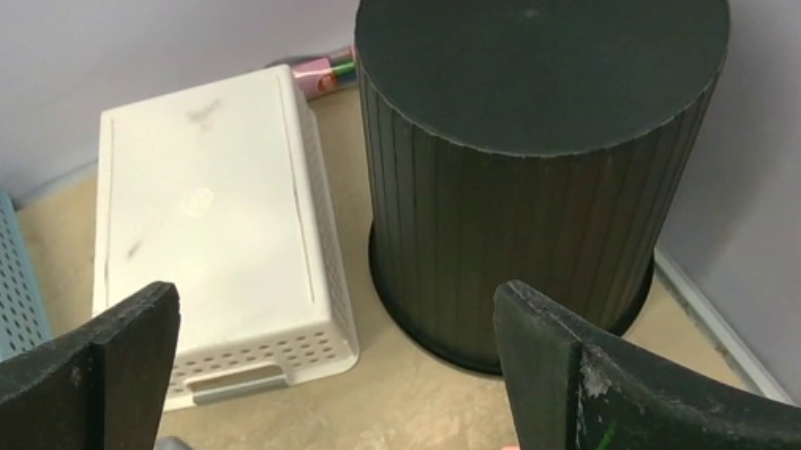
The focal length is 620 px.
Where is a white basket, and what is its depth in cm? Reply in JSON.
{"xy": [215, 206], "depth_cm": 51.9}
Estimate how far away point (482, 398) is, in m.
0.489
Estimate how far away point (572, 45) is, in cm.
29.9
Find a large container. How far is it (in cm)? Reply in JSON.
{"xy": [542, 38], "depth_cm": 30.3}
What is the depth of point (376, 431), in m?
0.491
